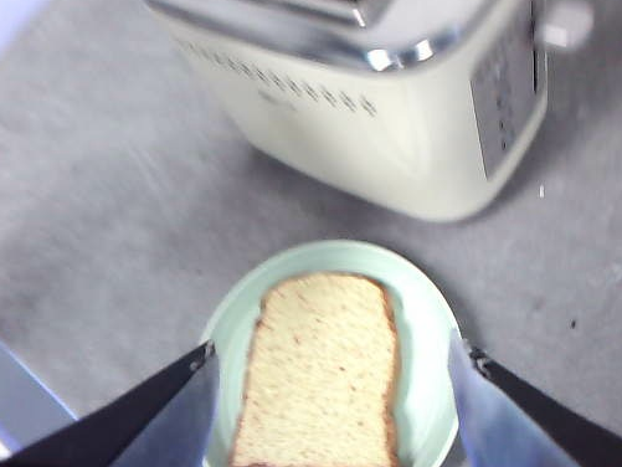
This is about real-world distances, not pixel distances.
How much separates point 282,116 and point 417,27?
14.0 centimetres

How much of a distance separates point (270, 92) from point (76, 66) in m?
0.438

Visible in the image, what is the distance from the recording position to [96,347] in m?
0.500

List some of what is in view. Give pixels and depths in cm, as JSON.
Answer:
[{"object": "plate", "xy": [427, 326], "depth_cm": 38.3}]

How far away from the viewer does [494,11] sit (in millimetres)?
287

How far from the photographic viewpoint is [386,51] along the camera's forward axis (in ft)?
0.934

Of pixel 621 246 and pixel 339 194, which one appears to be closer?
pixel 621 246

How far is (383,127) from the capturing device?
1.089 ft

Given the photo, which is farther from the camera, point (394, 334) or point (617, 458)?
point (394, 334)

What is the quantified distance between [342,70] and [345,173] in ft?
0.432

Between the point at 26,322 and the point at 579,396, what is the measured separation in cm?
48.0

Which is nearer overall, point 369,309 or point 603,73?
point 369,309

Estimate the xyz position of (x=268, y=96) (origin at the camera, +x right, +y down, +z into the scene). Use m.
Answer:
(-0.028, -0.093, 0.385)

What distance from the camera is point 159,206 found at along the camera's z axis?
0.552m

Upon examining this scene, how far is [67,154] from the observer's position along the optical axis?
2.094 ft

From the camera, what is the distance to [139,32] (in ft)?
2.291

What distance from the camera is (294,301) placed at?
0.416 meters

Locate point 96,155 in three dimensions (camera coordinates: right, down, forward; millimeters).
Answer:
(-231, -83, 620)
